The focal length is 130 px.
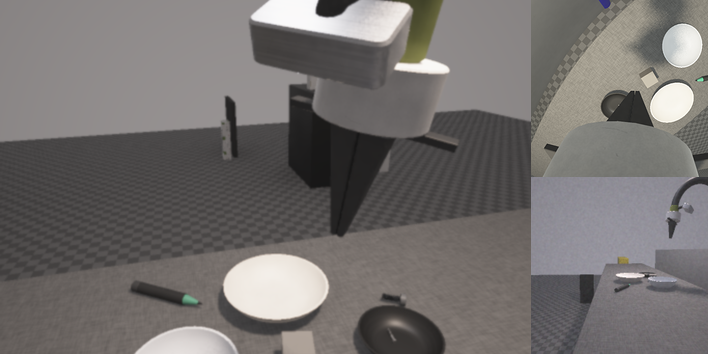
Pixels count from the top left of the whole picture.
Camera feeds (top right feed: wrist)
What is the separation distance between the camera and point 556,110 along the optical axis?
1.534ft

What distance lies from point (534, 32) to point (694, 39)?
0.51m

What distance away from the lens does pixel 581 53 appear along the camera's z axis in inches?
41.60

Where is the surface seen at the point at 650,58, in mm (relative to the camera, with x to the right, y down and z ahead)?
(95, -95, 386)

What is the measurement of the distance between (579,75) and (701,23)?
43.9 cm

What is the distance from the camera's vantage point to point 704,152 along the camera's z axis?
1783 millimetres

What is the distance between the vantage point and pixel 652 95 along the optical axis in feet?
1.45

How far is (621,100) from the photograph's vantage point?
1.459 feet

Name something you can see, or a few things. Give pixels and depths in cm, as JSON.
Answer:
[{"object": "bowl", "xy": [611, 103], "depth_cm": 45.0}, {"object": "block", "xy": [648, 78], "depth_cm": 37.1}]

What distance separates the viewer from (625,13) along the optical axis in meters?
0.33

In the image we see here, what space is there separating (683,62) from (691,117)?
0.906 feet

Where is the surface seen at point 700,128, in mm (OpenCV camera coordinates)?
(1097, 574, 1488)

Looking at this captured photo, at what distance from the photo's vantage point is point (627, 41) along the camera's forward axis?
0.36 meters

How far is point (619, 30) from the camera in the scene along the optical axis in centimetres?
35.0
